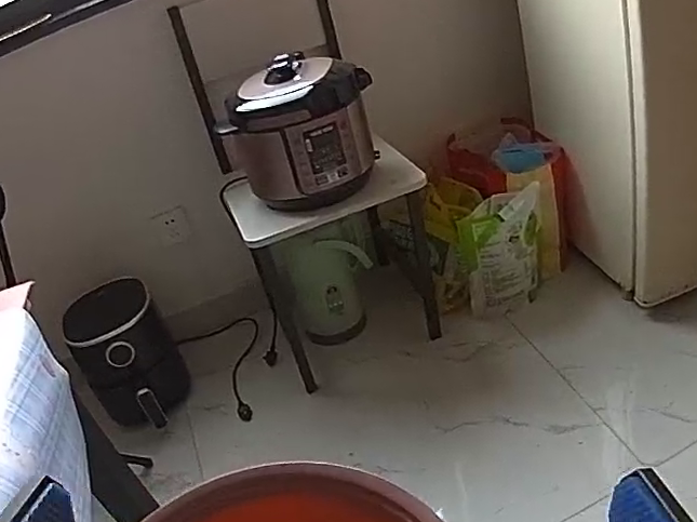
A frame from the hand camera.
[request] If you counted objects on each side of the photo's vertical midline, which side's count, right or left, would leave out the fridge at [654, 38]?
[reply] left
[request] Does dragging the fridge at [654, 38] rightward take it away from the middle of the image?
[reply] yes
